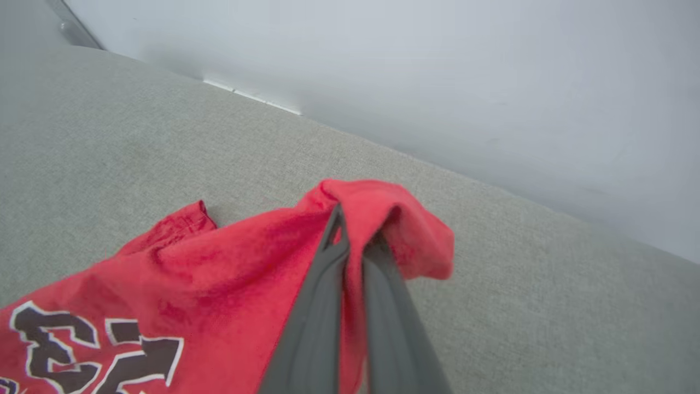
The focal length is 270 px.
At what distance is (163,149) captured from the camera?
26.9 cm

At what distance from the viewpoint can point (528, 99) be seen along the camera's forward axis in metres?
0.34

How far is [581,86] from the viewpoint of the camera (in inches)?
11.70

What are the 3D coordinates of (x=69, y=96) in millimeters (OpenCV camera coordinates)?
(-340, -117, 306)

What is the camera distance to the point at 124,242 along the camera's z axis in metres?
0.22

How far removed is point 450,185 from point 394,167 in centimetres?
5.9

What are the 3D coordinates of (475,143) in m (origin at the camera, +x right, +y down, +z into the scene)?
(0.203, -0.080, 0.425)

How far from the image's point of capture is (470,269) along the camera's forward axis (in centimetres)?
22.5

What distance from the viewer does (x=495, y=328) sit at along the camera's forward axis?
7.97 inches

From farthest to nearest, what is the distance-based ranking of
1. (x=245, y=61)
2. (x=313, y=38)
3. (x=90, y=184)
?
(x=245, y=61) → (x=313, y=38) → (x=90, y=184)

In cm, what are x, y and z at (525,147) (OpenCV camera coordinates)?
(26.3, -6.7, 39.1)

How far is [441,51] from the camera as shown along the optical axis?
0.35 metres

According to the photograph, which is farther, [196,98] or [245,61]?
[245,61]

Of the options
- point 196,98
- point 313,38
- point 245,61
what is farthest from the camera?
point 245,61

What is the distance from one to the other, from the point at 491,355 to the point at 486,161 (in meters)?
0.32

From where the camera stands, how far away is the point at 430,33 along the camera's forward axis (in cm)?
33.9

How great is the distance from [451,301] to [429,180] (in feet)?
0.39

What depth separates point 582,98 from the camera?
1.010ft

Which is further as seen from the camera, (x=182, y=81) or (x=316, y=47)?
(x=316, y=47)

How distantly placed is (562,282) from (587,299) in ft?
0.08

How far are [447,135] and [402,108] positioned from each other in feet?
0.28

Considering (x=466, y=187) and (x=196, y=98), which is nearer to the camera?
(x=466, y=187)

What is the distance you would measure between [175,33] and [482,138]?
2.032 ft
